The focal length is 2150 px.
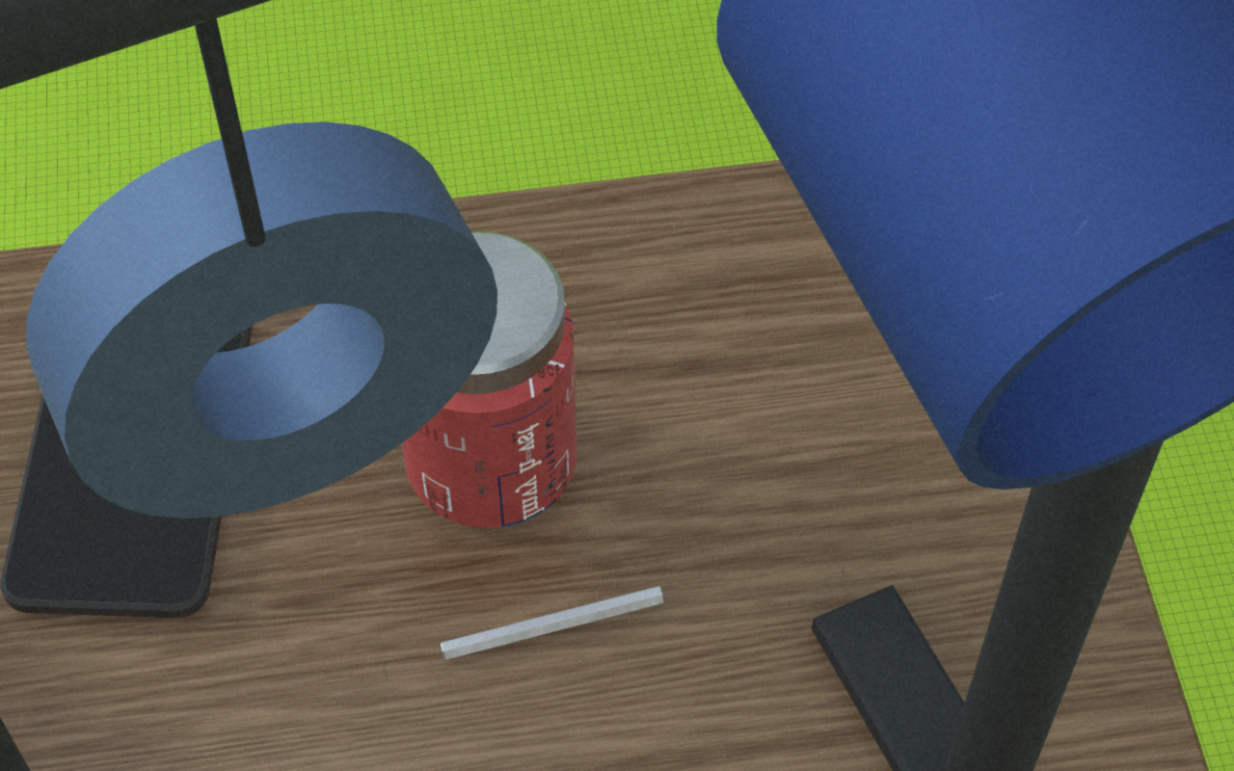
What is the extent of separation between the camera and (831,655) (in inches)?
27.82

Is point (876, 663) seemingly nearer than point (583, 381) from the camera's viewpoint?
Yes

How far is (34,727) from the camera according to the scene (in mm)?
700

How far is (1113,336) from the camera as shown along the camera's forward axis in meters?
0.332

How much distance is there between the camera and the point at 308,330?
1.174 feet

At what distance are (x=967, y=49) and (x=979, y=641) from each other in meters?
0.460

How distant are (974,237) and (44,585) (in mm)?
509

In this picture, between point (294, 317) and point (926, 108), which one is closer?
point (926, 108)

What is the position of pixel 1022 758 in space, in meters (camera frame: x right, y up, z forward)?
(0.116, -0.107, 0.614)

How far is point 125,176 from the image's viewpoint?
1.763 metres

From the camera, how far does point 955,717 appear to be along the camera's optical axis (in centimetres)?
68.9

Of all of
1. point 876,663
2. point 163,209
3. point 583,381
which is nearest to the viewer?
point 163,209

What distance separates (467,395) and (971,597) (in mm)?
188

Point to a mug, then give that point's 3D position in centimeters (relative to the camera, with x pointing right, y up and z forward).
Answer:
(1018, 206), at (5.1, 2.3, 27.4)

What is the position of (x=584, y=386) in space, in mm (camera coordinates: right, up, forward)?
(-12, -1, 774)

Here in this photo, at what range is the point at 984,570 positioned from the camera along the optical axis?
732mm

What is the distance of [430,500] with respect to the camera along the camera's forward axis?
0.733 meters

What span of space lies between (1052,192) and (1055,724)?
457mm
